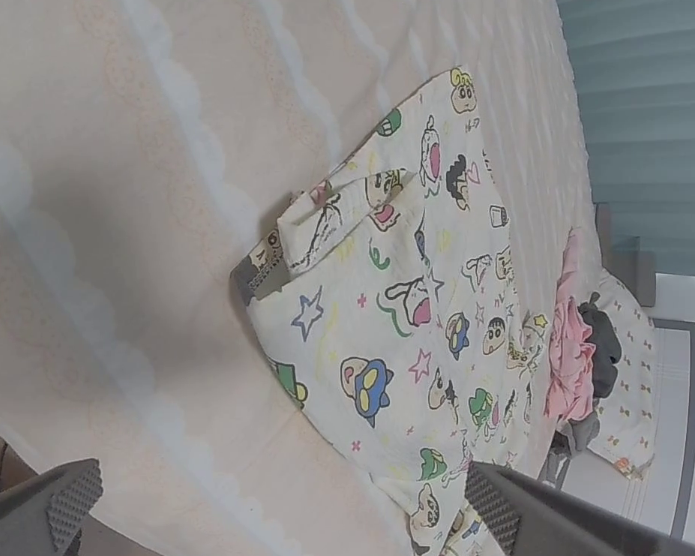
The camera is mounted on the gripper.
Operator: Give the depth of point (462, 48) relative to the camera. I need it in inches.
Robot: 14.4
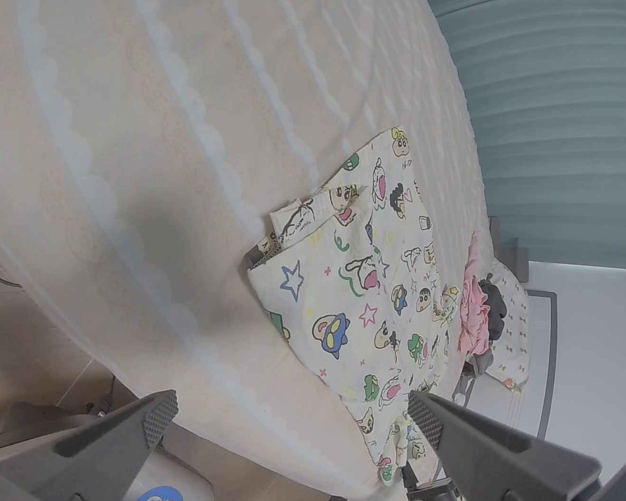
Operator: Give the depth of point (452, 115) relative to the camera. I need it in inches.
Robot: 27.1
